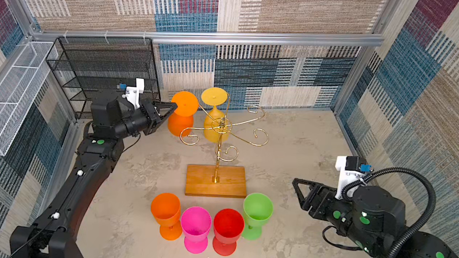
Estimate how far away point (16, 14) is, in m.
0.877
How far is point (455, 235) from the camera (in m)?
0.709
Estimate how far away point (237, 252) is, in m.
0.855
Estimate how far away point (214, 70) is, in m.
1.122
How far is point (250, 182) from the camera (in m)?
1.016
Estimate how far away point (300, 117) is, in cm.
122.7
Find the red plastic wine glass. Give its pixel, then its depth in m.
(228, 223), 0.780 m
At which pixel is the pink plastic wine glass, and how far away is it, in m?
(196, 221), 0.817 m
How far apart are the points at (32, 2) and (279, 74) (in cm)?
92.7
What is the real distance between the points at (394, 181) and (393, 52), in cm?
42.9
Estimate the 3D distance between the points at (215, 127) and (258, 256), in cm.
42.6
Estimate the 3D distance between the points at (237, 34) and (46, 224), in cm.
84.7
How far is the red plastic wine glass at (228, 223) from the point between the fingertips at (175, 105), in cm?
36.4
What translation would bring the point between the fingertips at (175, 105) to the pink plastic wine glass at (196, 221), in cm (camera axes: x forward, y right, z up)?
6.8, 5.8, -33.5
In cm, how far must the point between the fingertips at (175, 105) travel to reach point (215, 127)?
12.5
